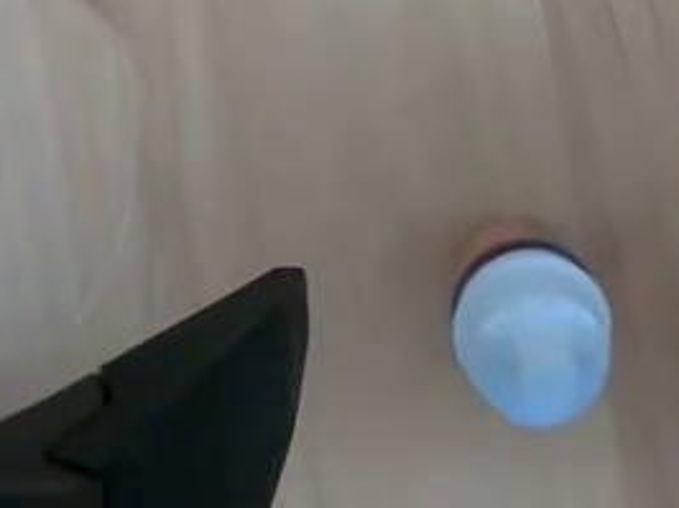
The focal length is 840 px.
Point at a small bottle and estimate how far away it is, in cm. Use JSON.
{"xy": [529, 302], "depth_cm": 8.8}
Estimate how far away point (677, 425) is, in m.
0.126
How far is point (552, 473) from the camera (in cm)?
12.7
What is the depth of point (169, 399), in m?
0.070
